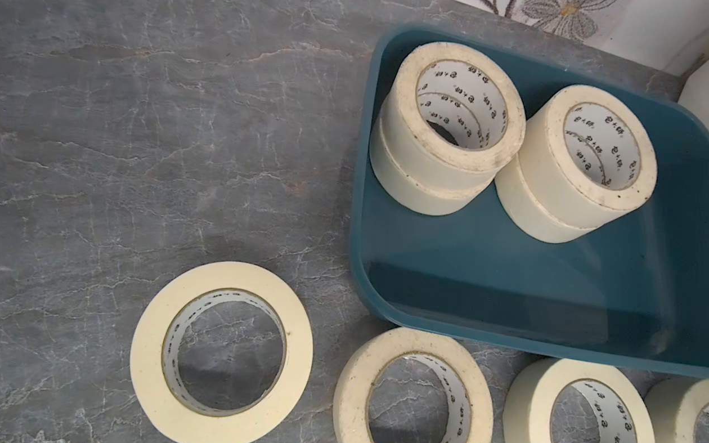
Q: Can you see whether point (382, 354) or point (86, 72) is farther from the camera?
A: Comparing point (382, 354) with point (86, 72), the object at greater depth is point (86, 72).
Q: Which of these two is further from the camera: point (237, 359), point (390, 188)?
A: Comparing how far point (237, 359) and point (390, 188) are from the camera, the farther is point (390, 188).
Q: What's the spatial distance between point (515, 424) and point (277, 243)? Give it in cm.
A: The segment joining point (515, 424) and point (277, 243) has a length of 23.6 centimeters.
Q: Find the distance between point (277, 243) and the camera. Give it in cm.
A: From the lens, point (277, 243) is about 31.8 centimeters away.
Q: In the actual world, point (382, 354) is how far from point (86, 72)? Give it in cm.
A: Point (382, 354) and point (86, 72) sit about 33.5 centimeters from each other.
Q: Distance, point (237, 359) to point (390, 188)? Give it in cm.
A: Point (237, 359) and point (390, 188) are 18.6 centimeters apart.
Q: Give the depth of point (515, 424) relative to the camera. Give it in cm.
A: Measured from the camera, point (515, 424) is 28.4 centimeters away.
